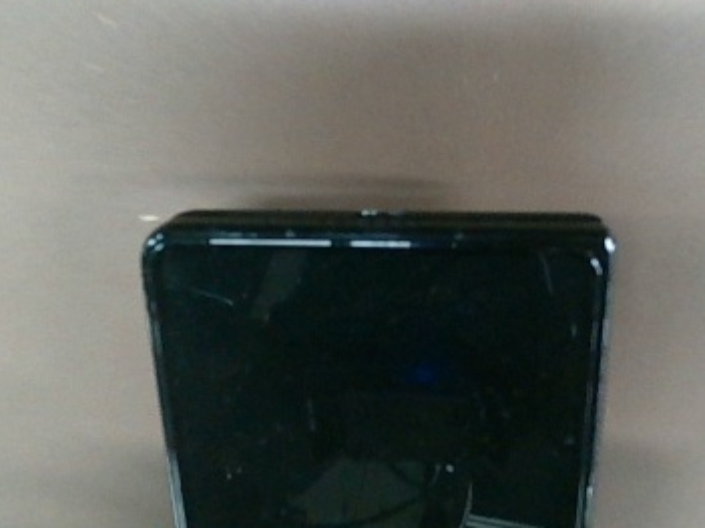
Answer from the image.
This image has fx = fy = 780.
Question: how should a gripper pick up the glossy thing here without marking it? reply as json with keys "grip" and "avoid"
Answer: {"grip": "hold it gently by its two long side edges", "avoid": "pressing hard on or scraping the shiny face"}

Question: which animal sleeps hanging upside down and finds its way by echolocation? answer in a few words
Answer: a bat

Question: Compute the depth of the phone at (380,412) in camera coordinates. A rough figure will do. Reply in plain English.
Answer: I'd estimate 13 cm.

Question: Okay, the point at (519,482) versus the point at (233,139): which one's closer to the camera? Reply in plain English.
Answer: The point at (519,482) is nearer the lens.

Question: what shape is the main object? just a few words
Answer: flat rectangle with rounded corners

Question: Which object has the greater depth, the point at (123,41) or the point at (107,526)? Reply in plain English.
Answer: The farther one is the point at (107,526).

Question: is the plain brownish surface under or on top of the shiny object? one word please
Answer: under

